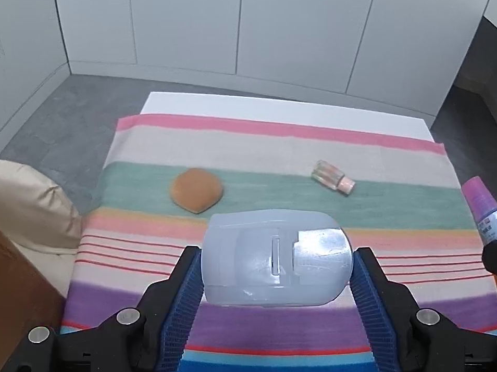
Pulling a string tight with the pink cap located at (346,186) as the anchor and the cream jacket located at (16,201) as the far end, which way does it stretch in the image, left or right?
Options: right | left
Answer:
left
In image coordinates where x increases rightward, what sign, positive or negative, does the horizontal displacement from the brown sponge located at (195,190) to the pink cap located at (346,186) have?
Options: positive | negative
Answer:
positive
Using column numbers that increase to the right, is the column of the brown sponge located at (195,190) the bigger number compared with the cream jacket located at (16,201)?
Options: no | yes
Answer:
yes
